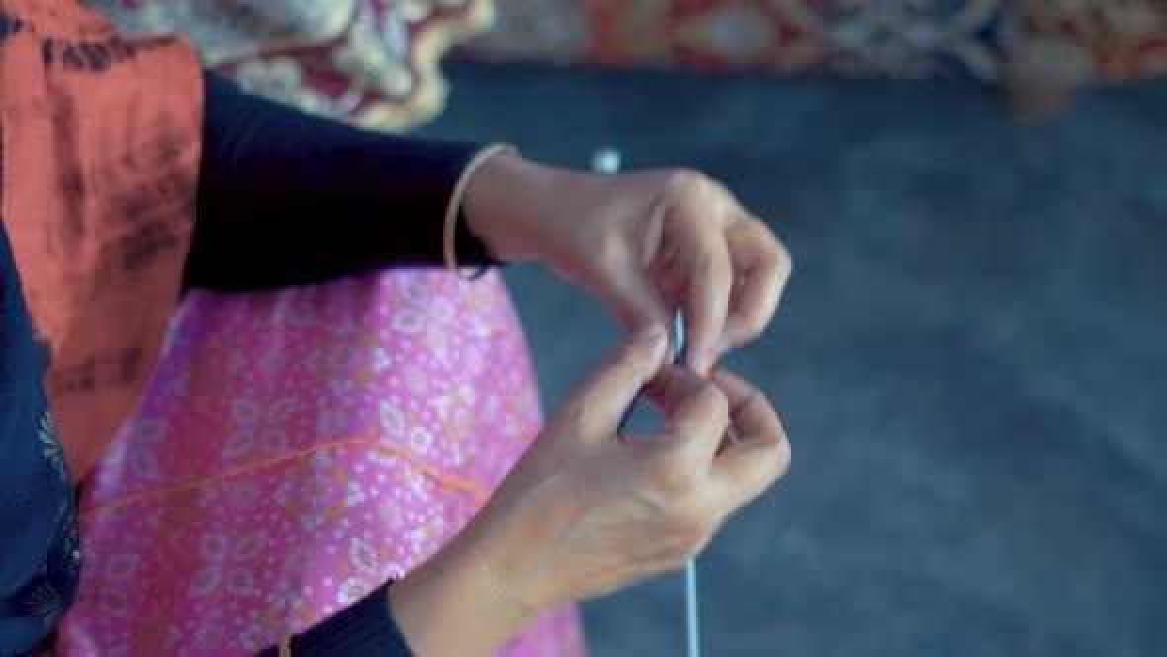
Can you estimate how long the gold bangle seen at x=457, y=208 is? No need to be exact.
0.06 m
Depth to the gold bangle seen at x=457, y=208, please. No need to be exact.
0.95 m
